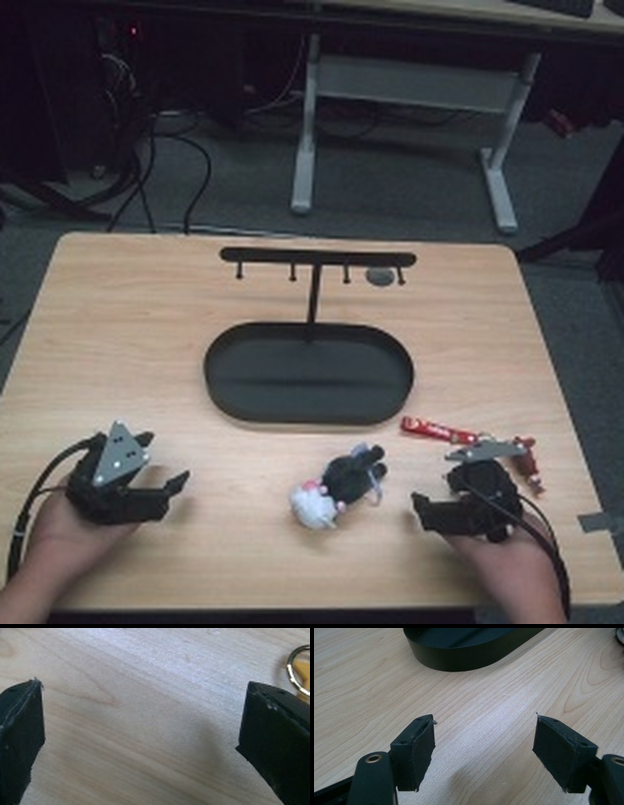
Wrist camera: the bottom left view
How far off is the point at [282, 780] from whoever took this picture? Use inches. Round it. 3 in
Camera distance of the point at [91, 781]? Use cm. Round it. 11 cm
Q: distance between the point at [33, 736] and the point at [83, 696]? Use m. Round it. 0.04 m
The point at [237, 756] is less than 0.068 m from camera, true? no
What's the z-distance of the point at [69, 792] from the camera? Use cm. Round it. 11 cm
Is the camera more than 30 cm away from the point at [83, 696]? no
